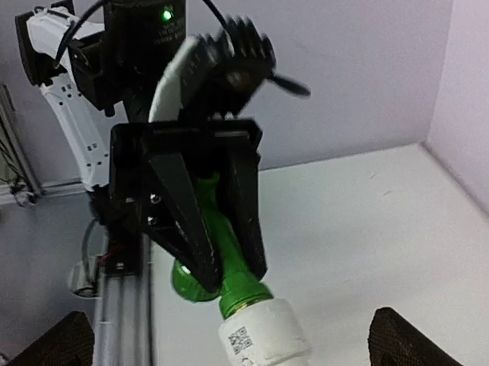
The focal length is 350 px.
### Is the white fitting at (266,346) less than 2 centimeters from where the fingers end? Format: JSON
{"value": false}

